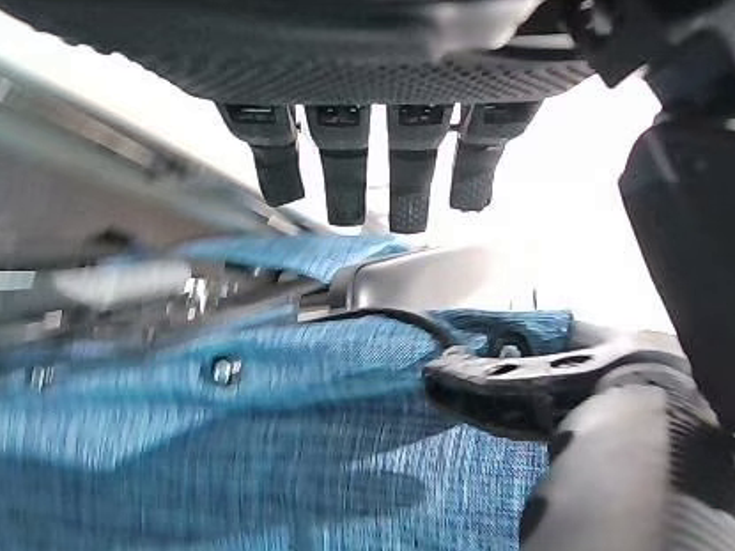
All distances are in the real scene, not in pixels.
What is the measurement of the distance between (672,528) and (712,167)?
0.04 m

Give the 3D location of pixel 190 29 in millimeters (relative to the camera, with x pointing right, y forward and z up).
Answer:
(-20, 64, 28)

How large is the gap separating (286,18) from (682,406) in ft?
0.28

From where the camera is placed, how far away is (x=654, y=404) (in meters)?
0.09

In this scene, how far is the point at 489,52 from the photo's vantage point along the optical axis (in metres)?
0.07

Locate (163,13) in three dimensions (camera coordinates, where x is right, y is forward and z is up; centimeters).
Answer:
(-2.2, 6.1, 2.9)

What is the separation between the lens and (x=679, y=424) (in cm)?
8.2

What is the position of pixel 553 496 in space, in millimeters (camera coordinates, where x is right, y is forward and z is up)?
(22, 62, -26)

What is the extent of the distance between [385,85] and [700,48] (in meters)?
0.04

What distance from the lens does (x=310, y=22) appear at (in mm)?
62

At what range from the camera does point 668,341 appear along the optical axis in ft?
0.39

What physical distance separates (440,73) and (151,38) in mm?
37

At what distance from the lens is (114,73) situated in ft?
0.81

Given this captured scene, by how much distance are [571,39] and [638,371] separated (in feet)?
0.25

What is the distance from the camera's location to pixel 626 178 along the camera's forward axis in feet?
0.22

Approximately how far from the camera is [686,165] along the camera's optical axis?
2.41 inches

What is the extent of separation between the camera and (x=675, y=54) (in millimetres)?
61

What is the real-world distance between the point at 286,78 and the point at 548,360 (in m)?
0.10
